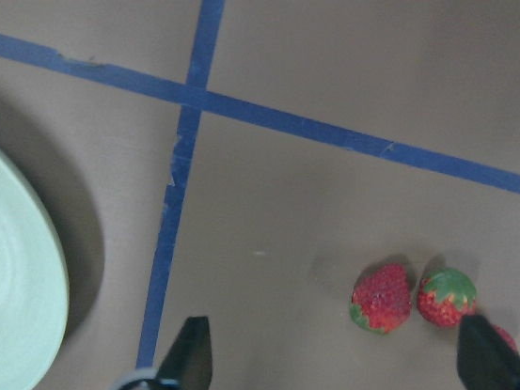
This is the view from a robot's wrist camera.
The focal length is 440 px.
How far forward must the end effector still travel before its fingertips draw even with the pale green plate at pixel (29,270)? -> 6.5 cm.
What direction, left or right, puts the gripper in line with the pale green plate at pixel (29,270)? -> Left.
